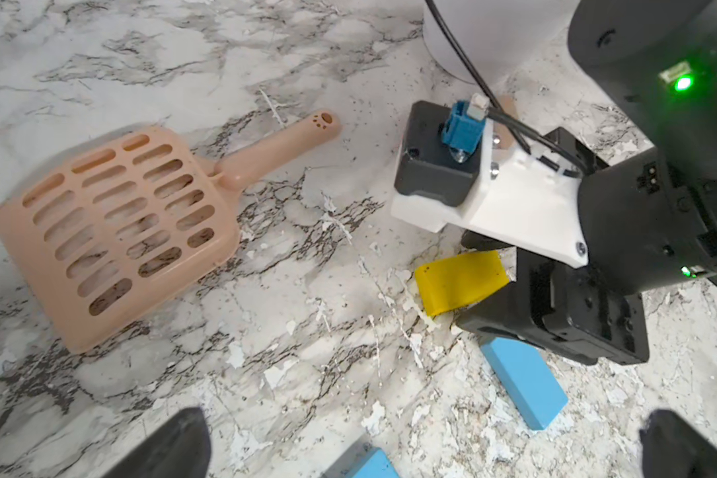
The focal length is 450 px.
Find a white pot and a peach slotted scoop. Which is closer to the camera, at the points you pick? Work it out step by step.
White pot: at (502, 16), depth ≈ 32.2 cm
Peach slotted scoop: at (127, 225), depth ≈ 23.1 cm
Compare the depths: 23.1 < 32.2
Answer: peach slotted scoop
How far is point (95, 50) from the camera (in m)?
0.290
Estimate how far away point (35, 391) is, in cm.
20.8
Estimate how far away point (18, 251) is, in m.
0.224
